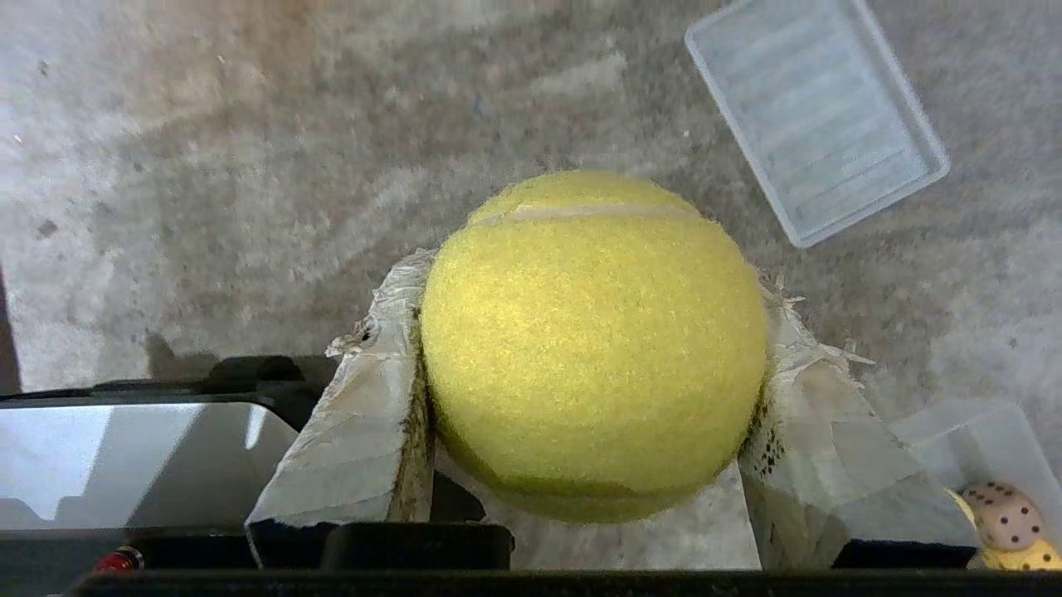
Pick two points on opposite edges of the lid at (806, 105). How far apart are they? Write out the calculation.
Actual size ≈ 18.6 cm
Opposite edges: (738, 142), (896, 58)
Apparent size = sqrt((896 - 738)^2 + (142 - 58)^2) = 179 px
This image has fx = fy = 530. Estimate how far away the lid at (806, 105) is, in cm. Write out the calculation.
Distance = focal length * actual size / apparent size = 530 * 18.6 / 179 = 55.1 cm
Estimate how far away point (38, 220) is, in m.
0.646
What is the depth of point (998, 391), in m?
0.571
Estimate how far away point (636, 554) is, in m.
0.606
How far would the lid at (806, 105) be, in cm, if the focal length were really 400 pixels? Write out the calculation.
Distance = focal length * actual size / apparent size = 400 * 18.6 / 179 = 41.6 cm
